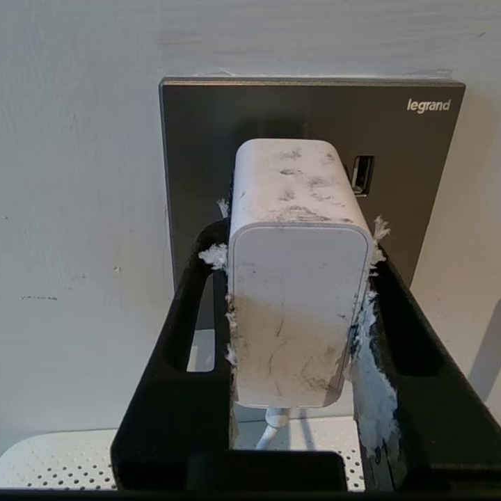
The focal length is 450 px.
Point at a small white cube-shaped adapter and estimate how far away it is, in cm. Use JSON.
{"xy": [300, 241], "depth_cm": 9.0}
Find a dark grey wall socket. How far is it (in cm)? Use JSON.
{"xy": [387, 119], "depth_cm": 12.3}
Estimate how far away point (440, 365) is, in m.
0.08
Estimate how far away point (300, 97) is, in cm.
11.9
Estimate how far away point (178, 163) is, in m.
0.13
